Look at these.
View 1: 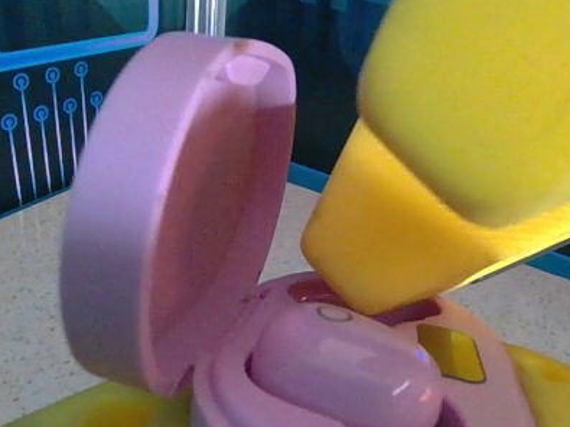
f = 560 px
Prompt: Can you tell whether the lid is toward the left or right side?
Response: left

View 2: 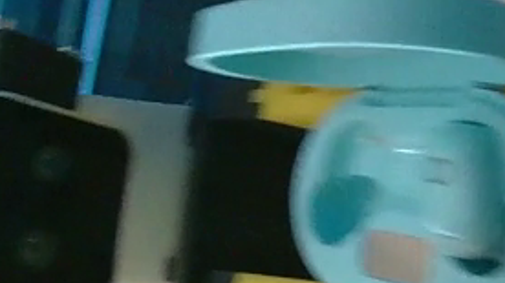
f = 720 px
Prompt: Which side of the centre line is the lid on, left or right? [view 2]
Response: right

